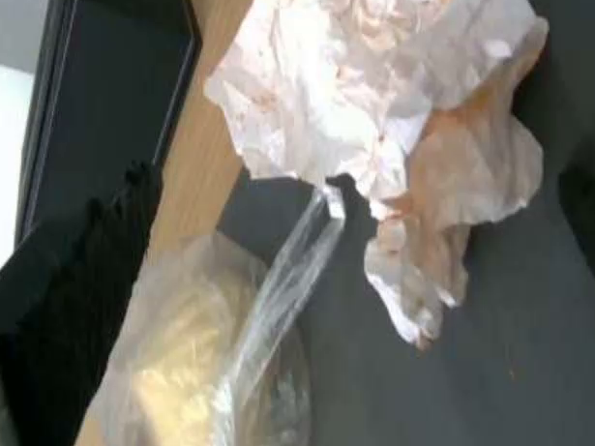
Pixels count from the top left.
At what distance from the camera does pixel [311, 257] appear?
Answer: Approximately 19.7 cm
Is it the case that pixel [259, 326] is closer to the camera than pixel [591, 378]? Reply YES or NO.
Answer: NO
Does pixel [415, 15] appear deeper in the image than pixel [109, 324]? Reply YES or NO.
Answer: YES
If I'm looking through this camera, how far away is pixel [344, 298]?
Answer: Approximately 19.0 cm
